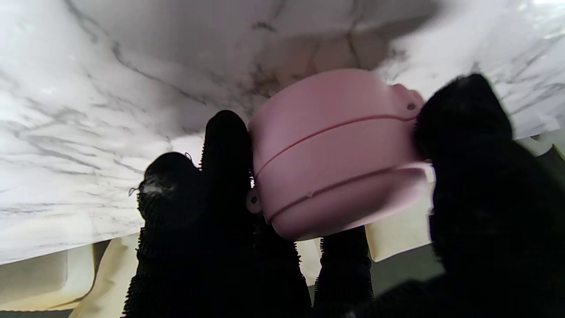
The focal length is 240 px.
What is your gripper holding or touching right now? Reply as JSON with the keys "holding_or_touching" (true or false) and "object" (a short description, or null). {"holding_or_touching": true, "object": "rounded pink object with a seam around it"}
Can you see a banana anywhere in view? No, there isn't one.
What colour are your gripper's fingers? Black
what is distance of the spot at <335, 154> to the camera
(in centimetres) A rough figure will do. 8 cm.
